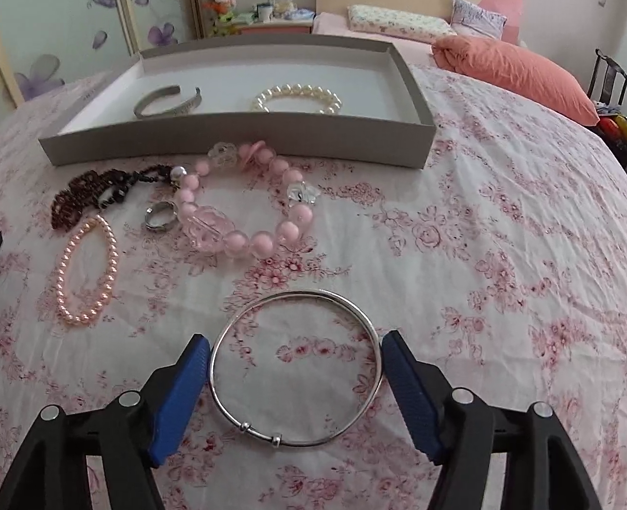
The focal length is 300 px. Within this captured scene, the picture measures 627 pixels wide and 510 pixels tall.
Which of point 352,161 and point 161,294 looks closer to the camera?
point 161,294

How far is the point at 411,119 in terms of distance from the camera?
8.12 inches

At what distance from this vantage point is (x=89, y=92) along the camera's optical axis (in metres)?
0.218

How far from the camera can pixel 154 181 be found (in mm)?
161

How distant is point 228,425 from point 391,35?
71.21 inches

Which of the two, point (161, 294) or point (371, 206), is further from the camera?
point (371, 206)

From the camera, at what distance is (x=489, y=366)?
114 mm

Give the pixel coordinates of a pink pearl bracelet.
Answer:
(76, 320)

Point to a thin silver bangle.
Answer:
[297, 293]

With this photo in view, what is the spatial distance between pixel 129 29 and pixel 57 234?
157.6cm

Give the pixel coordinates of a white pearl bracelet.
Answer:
(297, 98)

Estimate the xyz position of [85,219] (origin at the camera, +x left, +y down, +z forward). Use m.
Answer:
(0.152, -0.025, 0.157)

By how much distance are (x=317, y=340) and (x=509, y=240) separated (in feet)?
0.433

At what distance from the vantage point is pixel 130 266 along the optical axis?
138 mm

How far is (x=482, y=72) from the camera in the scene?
2.578ft

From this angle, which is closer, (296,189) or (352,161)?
(296,189)

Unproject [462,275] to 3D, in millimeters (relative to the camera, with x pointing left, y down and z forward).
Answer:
(-78, 10, 142)

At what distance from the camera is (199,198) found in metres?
0.166

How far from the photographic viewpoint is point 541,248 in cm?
15.4

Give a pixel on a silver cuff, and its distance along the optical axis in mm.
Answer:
(169, 102), 238 mm

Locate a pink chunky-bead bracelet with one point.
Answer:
[244, 239]

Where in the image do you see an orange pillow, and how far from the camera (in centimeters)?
[516, 72], 75.0 centimeters

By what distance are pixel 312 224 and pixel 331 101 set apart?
12.6cm
